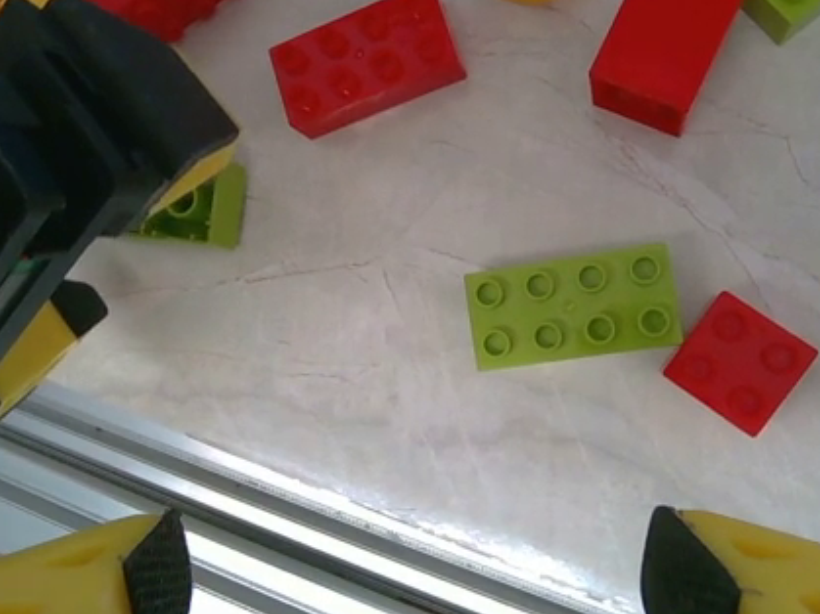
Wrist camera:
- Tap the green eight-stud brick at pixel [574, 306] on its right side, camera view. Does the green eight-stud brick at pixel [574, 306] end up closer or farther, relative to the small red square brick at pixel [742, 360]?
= farther
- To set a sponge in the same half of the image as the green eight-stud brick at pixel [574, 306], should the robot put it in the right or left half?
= right
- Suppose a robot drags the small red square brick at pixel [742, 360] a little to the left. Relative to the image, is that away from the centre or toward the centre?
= toward the centre
